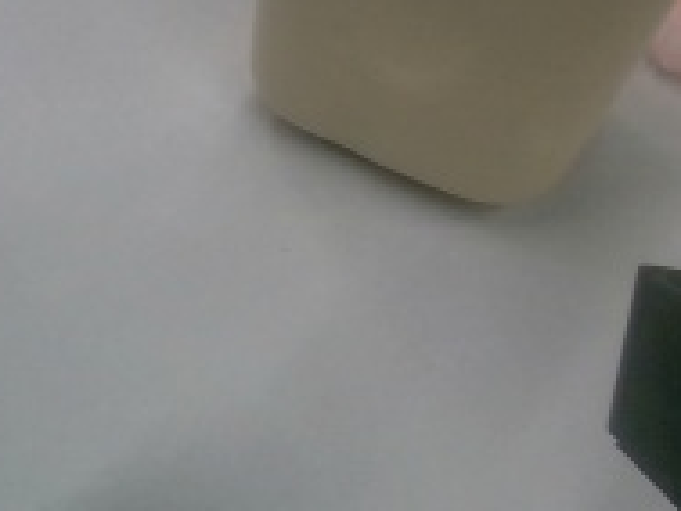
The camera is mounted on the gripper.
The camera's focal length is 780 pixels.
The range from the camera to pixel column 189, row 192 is 0.182 m.
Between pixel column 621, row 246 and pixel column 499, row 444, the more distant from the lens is pixel column 621, row 246.
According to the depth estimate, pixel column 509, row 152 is 0.177 m from the camera.
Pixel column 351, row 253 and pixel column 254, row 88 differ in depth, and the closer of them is pixel column 351, row 253.
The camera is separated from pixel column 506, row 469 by 0.156 m.
